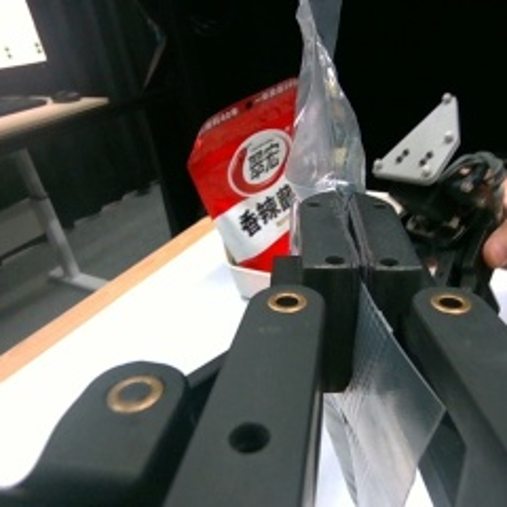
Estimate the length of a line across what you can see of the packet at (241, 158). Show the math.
Physical size ~ 17.0 cm
Edge pixels: (238, 264), (243, 99)
Apparent size = sqrt((243 - 238)**2 + (264 - 99)**2) = 165 px
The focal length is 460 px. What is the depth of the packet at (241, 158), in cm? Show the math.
Distance = focal length * physical size / apparent size = 460 * 17.0 / 165 = 47.4 cm
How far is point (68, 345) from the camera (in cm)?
49.9
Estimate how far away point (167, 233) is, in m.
2.226
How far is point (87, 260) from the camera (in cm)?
206.4
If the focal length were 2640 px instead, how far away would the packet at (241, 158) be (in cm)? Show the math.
Distance = focal length * physical size / apparent size = 2640 * 17.0 / 165 = 272.0 cm
